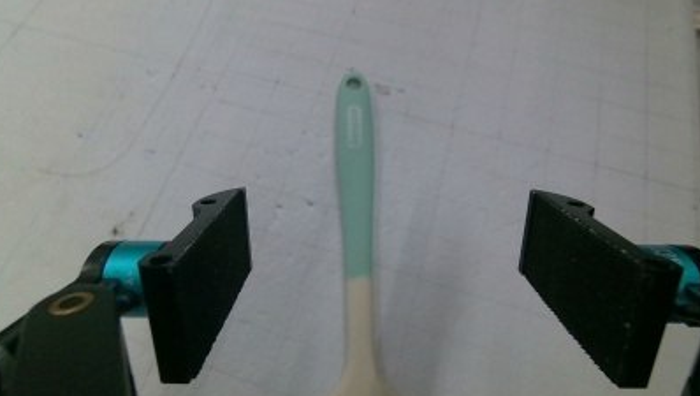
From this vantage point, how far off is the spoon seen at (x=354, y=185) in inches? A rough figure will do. 7
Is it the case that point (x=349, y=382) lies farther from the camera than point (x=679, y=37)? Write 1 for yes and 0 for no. 0
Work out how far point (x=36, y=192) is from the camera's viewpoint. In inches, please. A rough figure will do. 7
